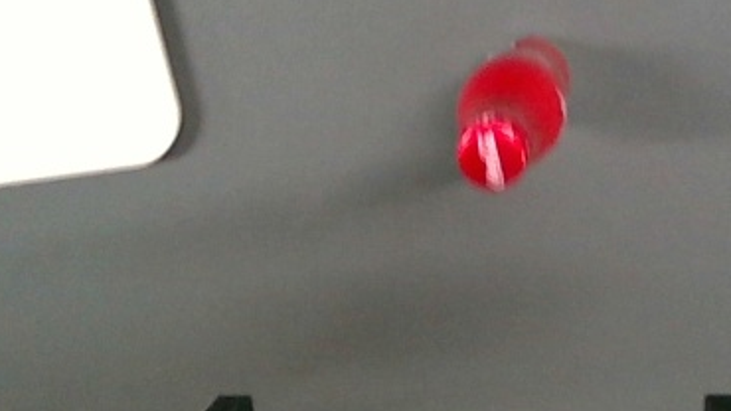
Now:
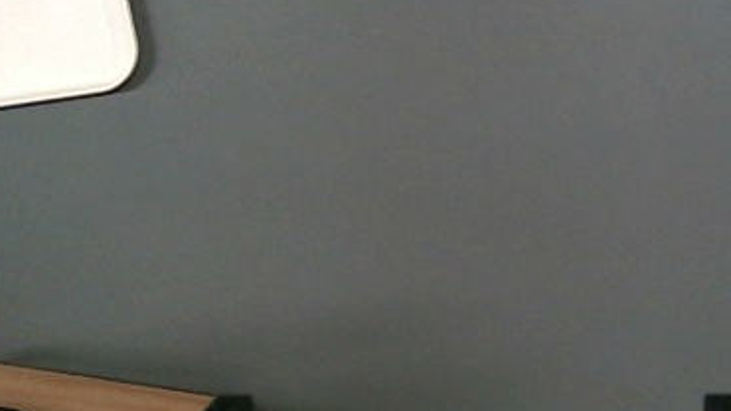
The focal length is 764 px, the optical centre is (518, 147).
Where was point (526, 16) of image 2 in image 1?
[660, 72]
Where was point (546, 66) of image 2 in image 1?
[683, 133]
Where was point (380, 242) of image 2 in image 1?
[473, 337]
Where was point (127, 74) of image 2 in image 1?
[172, 140]
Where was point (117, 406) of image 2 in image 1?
out of view
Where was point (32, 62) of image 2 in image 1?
[60, 126]
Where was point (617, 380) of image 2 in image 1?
out of view
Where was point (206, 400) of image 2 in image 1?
out of view
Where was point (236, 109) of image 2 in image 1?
[299, 182]
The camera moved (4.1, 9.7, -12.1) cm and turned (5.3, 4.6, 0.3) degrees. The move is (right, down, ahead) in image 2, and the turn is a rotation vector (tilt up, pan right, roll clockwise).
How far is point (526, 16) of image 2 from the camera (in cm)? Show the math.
In image 1: (660, 72)
Lens distortion: small
Corrected for the turn = (660, 72) rotated by (-5.3, -4.6, -0.3) degrees = (597, 143)
Disparity in y = 143 - 16 = 127 px
Pixels from centre = 143 - 147 = -4 px
Depth = (focal length · move down - pixels from centre · move ahead) / disparity = (764 · 9.7 - (-4) · (-12.1)) / 127 = (7410.8 - 48.4) / 127 = 7362.4 / 127 = 58.0 cm
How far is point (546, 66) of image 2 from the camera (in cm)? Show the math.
In image 1: (683, 133)
Lens distortion: small
Corrected for the turn = (683, 133) rotated by (-5.3, -4.6, -0.3) degrees = (620, 203)
Disparity in y = 203 - 66 = 137 px
Pixels from centre = 203 - 147 = 56 px
Depth = (focal length · move down - pixels from centre · move ahead) / disparity = (764 · 9.7 - 56 · (-12.1)) / 137 = (7410.8 - (-677.6)) / 137 = 8088.4 / 137 = 59.0 cm
